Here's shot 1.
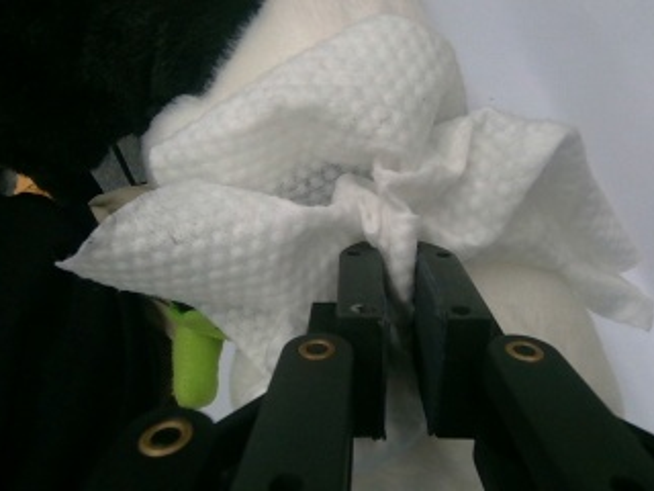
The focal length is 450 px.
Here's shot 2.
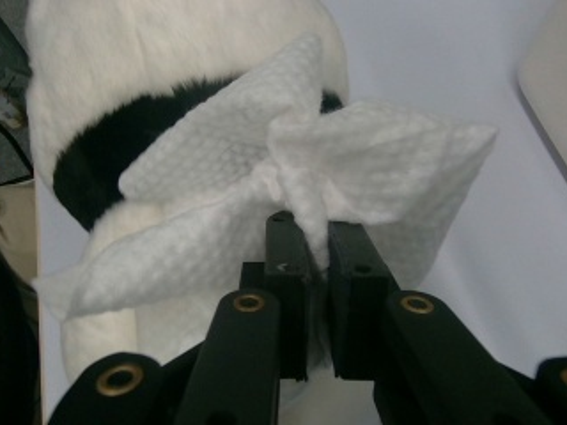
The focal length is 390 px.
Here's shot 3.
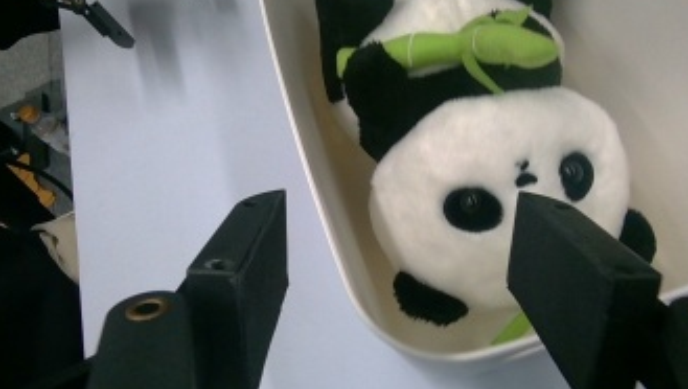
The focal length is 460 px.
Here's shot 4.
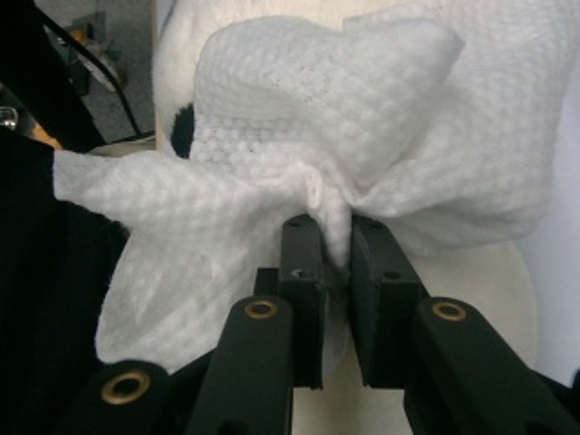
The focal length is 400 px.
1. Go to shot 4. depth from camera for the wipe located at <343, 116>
9.5 centimetres
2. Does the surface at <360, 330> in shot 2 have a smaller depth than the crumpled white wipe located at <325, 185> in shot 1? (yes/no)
Yes
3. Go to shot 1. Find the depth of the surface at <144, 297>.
37.9 centimetres
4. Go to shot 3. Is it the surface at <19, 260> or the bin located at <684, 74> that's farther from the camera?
The surface at <19, 260>
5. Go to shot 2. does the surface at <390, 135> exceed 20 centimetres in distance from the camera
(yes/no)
No
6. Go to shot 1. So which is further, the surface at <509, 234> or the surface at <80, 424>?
The surface at <80, 424>
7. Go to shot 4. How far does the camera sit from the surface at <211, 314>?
11.0 centimetres
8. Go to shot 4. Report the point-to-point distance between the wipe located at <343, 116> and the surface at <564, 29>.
7.5 centimetres
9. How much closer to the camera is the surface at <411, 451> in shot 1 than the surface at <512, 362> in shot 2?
10.4 centimetres
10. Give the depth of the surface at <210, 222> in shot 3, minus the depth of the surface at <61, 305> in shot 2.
24.3 centimetres
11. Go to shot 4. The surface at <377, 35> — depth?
9.6 centimetres
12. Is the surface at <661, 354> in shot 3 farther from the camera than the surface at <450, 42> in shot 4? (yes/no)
No
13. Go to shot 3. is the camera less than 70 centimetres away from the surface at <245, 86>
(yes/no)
Yes
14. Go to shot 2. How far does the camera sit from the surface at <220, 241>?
9.8 centimetres
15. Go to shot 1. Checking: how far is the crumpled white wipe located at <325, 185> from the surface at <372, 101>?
2.6 centimetres
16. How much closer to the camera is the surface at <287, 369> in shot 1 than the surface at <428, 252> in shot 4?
6.1 centimetres
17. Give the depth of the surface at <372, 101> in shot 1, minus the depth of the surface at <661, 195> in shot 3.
-14.3 centimetres
